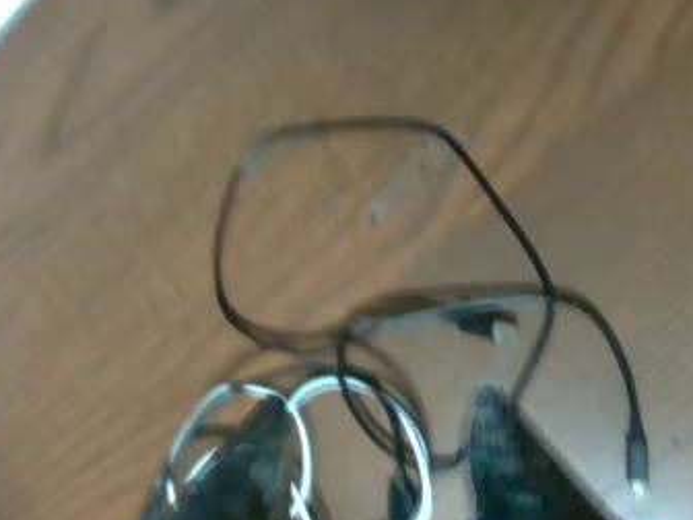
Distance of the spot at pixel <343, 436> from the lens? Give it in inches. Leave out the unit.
16.2

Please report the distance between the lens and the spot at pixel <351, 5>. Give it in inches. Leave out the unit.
16.2

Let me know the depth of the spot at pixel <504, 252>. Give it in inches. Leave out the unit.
15.0

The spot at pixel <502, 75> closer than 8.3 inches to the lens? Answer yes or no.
no

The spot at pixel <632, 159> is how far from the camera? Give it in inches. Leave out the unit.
14.1

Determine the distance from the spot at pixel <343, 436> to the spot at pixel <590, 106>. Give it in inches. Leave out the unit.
9.5

